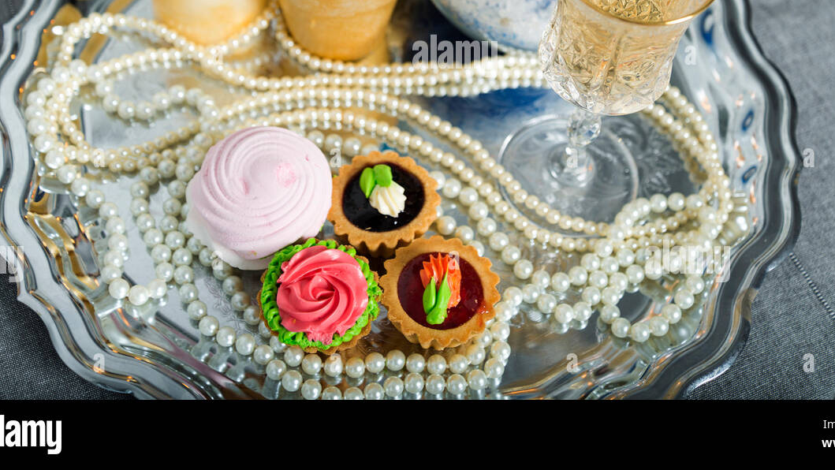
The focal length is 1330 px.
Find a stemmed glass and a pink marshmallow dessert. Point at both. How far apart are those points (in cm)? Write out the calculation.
Stemmed glass: at (612, 42), depth ≈ 57.7 cm
Pink marshmallow dessert: at (259, 194), depth ≈ 60.2 cm
Gap in the image plane ≈ 17.1 cm
Depth gap = 60.2 - 57.7 = 2.5 cm
Total distance = √(gap in the image plane² + depth gap²) = √(17.1² + 2.5²) = 17.3 cm
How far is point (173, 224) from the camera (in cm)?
63.6
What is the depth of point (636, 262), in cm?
65.2
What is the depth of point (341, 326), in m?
0.587
